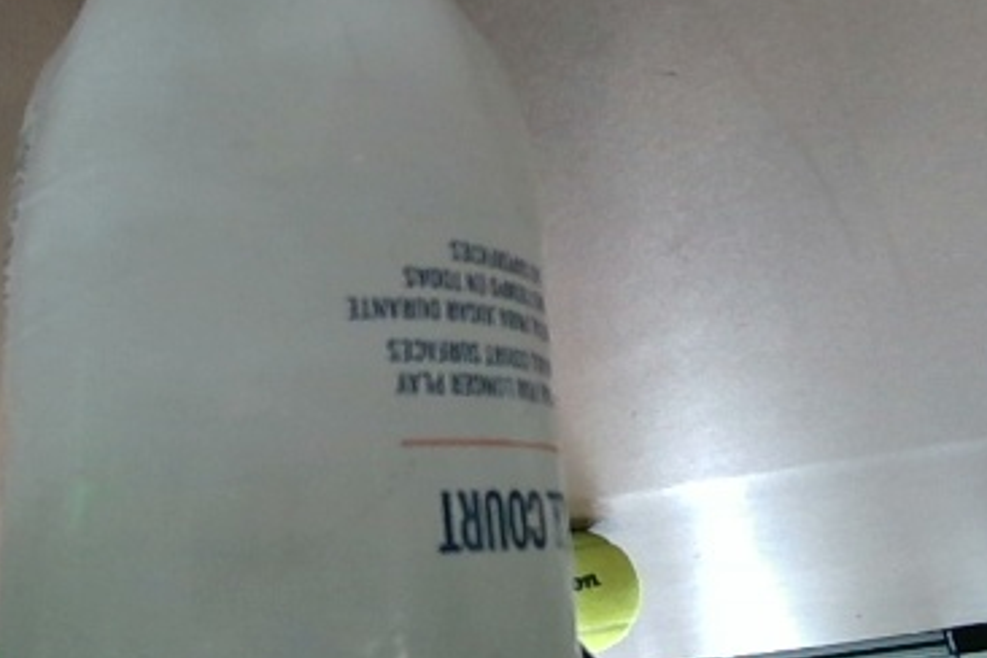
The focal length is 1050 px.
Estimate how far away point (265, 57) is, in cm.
12.0
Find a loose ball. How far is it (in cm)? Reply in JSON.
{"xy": [600, 591], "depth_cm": 59.4}
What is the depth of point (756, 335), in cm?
37.0
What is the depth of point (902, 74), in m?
0.24
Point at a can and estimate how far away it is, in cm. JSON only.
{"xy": [276, 422], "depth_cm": 10.5}
